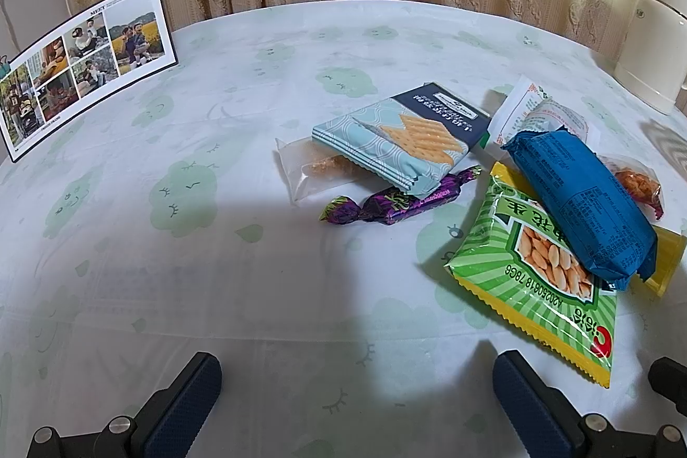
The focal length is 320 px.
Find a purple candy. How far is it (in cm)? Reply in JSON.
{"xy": [401, 200], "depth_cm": 14.3}
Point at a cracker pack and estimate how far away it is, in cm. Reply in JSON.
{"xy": [401, 142], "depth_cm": 13.3}
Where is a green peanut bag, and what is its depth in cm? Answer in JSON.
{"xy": [531, 273], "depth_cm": 11.5}
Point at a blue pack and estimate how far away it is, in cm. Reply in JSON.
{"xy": [578, 200], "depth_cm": 11.9}
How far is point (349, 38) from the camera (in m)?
0.315
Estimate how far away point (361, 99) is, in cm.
22.0
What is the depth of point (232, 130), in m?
0.201
